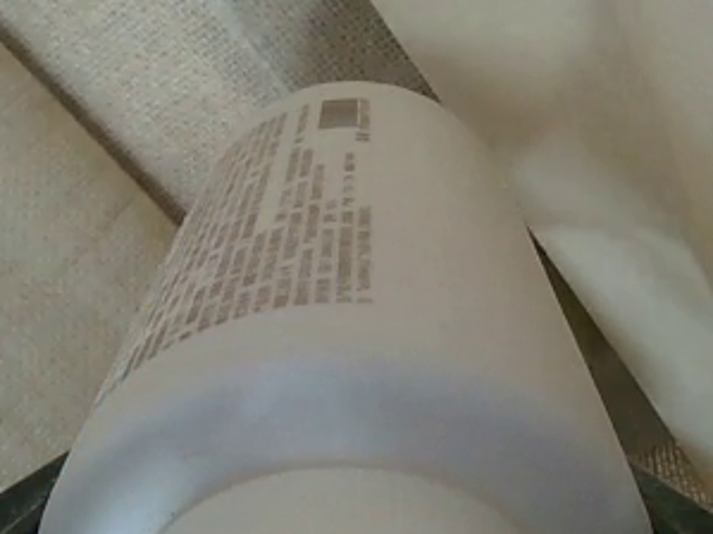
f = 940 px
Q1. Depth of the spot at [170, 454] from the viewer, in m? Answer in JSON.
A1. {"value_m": 0.095}

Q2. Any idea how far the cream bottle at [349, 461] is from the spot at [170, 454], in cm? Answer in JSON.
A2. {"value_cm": 1.8}

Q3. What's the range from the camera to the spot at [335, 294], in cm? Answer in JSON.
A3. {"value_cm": 10.7}

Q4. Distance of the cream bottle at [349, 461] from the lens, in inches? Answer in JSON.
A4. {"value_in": 3.7}

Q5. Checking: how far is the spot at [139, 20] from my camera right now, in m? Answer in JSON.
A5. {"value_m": 0.265}

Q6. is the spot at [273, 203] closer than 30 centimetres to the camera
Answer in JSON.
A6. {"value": true}

